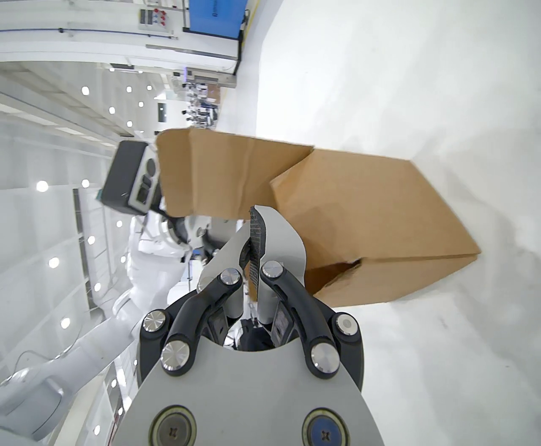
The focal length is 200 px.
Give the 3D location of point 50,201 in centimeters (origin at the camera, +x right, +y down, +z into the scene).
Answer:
(-363.6, -40.0, 360.9)

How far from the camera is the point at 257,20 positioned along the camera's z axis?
240.8cm

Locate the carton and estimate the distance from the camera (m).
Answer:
(358, 219), 0.095 m

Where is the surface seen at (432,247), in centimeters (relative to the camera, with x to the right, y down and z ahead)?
(9.3, 1.3, 9.8)

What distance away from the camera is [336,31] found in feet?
0.705

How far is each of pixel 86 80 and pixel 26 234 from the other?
303.2 centimetres

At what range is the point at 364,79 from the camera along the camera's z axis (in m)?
0.181

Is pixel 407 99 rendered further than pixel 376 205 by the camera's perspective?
Yes

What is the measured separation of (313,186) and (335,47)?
223mm

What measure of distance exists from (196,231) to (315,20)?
329 millimetres

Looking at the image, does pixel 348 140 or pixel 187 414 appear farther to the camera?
pixel 348 140

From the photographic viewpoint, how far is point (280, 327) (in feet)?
0.272

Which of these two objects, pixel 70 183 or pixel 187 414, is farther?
pixel 70 183

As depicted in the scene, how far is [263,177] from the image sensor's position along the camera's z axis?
14.6 cm

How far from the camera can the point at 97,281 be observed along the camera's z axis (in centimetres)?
459.1

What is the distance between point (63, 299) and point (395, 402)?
17.511 feet

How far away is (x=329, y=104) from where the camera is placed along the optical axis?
0.237 m

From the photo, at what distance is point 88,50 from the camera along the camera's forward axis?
9.882 feet
